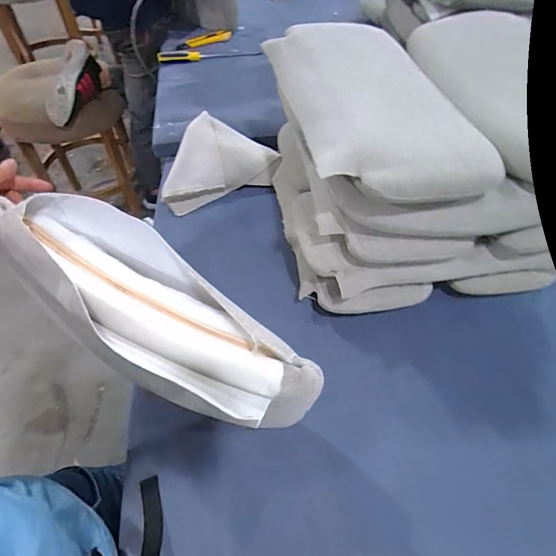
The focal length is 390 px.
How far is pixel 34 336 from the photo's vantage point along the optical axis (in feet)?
4.92

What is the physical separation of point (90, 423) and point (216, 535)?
974 millimetres

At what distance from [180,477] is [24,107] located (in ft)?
4.80

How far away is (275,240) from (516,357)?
440 mm

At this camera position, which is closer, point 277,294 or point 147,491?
point 147,491

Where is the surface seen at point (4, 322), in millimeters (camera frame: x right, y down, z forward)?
(-1090, 178, 1556)

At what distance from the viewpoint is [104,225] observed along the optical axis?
0.44m

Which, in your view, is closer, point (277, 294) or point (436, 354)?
point (436, 354)

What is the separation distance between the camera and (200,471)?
51.3cm

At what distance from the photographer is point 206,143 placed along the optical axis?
2.676 ft

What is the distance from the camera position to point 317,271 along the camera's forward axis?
1.853 ft

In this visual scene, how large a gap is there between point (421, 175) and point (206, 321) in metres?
0.28

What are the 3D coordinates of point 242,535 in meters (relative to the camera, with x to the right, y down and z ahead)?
(-0.043, 0.311, 0.471)

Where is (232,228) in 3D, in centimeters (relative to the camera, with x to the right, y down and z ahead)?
(-9.0, -9.9, 77.9)

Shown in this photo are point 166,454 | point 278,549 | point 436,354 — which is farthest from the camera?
point 436,354

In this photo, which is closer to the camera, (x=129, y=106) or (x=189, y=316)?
(x=189, y=316)

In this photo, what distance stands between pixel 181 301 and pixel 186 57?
0.94 meters

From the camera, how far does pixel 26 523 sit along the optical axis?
12.48 inches

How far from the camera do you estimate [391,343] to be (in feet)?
2.01

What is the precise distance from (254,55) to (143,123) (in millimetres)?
565

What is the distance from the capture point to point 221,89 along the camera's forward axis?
1011 millimetres

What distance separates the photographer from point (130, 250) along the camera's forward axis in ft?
1.48

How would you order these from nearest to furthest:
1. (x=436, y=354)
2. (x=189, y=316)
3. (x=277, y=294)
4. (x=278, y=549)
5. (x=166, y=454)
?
(x=189, y=316) → (x=278, y=549) → (x=166, y=454) → (x=436, y=354) → (x=277, y=294)
